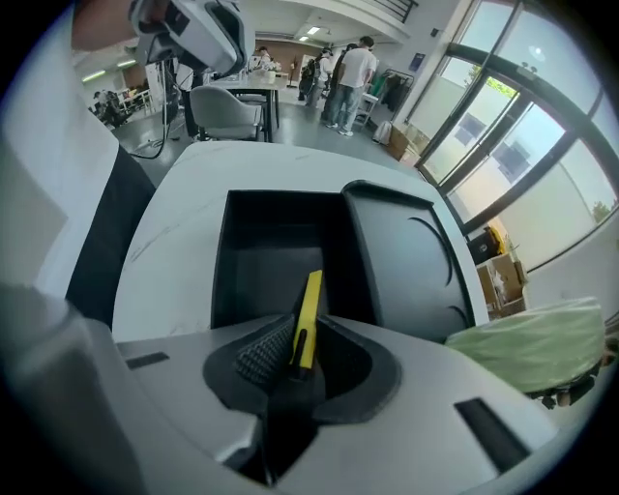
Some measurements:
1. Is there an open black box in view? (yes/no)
yes
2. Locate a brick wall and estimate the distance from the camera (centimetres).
I don't see any brick wall in this image.
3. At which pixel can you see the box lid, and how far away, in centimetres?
(406, 262), 12 centimetres
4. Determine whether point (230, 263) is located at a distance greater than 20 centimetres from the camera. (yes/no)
no
